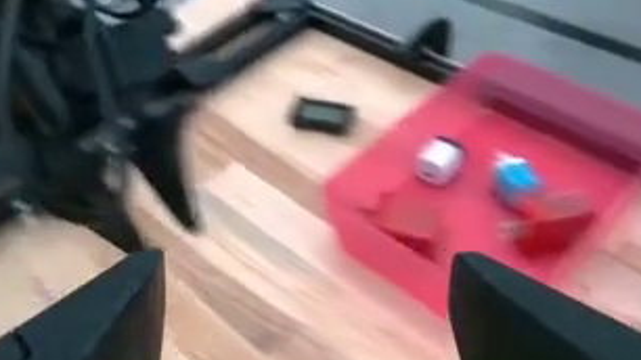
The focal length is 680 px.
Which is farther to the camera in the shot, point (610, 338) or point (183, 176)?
point (183, 176)

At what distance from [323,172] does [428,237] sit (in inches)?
5.58

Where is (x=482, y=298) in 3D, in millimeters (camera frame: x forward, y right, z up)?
(97, 22, -16)

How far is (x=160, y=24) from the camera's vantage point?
35.8 centimetres

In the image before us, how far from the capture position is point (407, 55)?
783mm

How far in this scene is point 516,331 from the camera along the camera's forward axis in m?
0.088

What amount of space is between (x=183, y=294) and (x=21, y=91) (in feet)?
0.845

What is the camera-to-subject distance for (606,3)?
2.632 m

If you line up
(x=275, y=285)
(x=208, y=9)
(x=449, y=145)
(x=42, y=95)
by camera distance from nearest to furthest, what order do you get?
(x=42, y=95) < (x=275, y=285) < (x=449, y=145) < (x=208, y=9)

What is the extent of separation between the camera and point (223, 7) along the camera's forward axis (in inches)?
35.27

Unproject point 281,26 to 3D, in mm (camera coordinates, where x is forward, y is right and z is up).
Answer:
(839, -50, 191)

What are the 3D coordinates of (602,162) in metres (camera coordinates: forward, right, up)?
(0.661, 0.259, 0.017)

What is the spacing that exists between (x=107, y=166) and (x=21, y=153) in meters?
0.053

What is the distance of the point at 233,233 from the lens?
2.044ft

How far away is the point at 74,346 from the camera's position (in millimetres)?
69

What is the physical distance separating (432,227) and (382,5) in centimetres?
224.0

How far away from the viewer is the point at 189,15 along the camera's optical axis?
0.884 meters

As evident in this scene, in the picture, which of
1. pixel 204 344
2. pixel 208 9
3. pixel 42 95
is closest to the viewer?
pixel 42 95

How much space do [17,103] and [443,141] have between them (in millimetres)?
396

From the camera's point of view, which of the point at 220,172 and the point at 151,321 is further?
the point at 220,172

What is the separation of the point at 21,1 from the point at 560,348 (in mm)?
352

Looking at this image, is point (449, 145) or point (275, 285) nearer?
point (275, 285)

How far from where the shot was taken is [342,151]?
0.694 m
